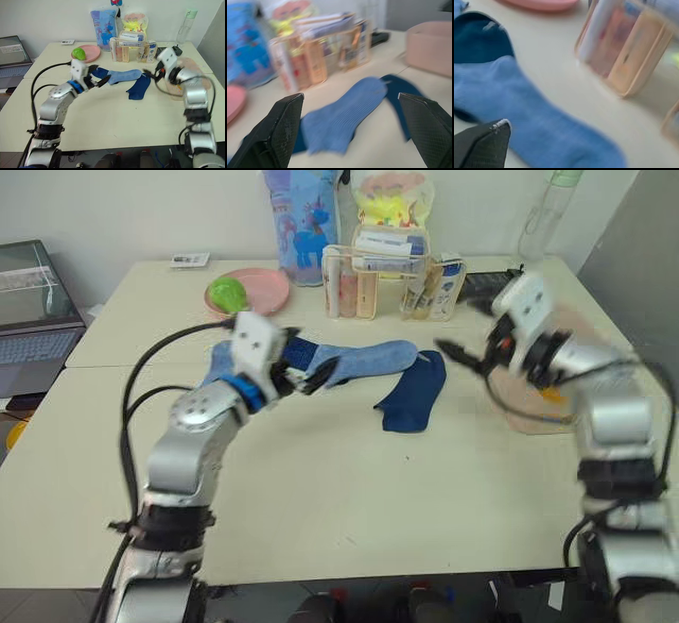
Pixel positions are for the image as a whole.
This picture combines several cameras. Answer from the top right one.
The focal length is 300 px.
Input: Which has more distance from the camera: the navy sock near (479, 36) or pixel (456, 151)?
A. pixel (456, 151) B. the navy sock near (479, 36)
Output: B.
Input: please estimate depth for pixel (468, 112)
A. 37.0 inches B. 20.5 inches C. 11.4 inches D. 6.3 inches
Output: C.
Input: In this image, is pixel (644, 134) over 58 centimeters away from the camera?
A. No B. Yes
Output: A.
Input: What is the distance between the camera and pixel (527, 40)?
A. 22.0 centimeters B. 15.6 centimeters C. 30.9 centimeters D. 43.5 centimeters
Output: D.
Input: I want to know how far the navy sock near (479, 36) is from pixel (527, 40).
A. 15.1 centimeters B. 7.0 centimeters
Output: B.
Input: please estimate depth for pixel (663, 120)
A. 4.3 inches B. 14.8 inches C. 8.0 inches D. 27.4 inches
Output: B.
